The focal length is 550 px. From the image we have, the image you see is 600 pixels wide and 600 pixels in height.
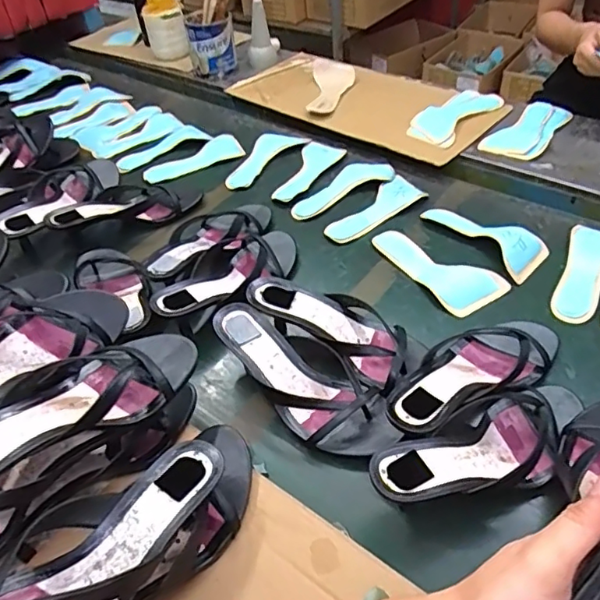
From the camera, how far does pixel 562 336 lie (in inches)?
25.84

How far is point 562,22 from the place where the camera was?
1044 mm

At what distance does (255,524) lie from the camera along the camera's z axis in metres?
0.49

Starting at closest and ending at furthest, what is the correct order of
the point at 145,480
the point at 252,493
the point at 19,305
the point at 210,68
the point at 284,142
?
the point at 145,480
the point at 252,493
the point at 19,305
the point at 284,142
the point at 210,68

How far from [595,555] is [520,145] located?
797mm

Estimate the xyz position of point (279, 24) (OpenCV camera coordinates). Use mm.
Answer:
(-94, -1249, 2476)

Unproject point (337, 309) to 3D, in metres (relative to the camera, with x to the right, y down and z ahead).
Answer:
(0.045, 0.012, 0.669)

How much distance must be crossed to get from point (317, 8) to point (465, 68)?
0.77 m

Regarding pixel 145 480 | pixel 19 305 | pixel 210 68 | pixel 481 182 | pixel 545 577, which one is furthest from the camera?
pixel 210 68

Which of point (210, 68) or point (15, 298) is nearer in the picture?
point (15, 298)

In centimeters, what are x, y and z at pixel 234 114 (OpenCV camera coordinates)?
(-13.8, -39.1, 115.5)

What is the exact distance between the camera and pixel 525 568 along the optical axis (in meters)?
0.25

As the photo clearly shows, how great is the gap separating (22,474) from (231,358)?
261 millimetres

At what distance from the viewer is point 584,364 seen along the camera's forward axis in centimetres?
62.7

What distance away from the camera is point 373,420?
1.911ft

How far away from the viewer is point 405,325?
68.5 centimetres

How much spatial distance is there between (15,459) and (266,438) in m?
0.25

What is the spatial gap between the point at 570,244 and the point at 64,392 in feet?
2.19

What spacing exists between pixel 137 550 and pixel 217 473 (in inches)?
3.29

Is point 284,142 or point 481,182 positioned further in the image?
point 284,142

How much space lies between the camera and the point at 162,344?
1.776 feet

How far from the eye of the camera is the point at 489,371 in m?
0.62

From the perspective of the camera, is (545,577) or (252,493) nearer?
(545,577)
